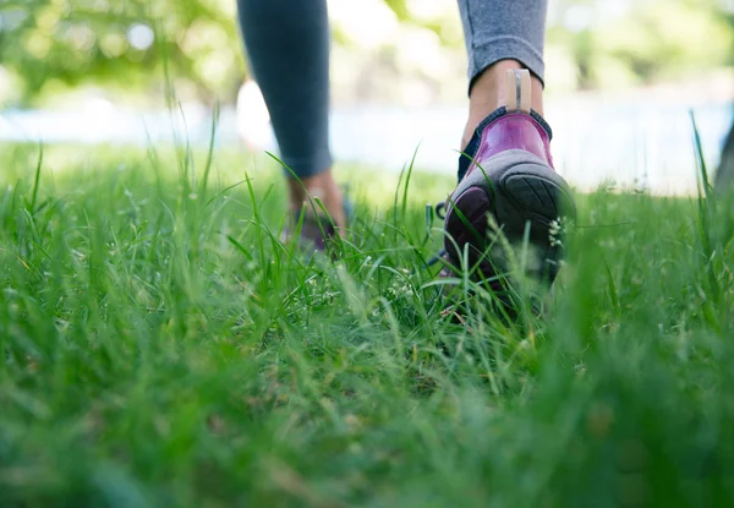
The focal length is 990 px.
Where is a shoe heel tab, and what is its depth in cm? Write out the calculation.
Pixel: (518, 89)
Edge pixels: (516, 69), (519, 110)
Apparent size = sqrt((519 - 516)^2 + (110 - 69)^2) = 41 px
True size: about 3.2 cm
Depth = focal length * true size / apparent size = 990 * 3.2 / 41 = 77.3 cm
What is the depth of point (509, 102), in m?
0.76
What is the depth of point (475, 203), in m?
0.70
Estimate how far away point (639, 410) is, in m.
0.48
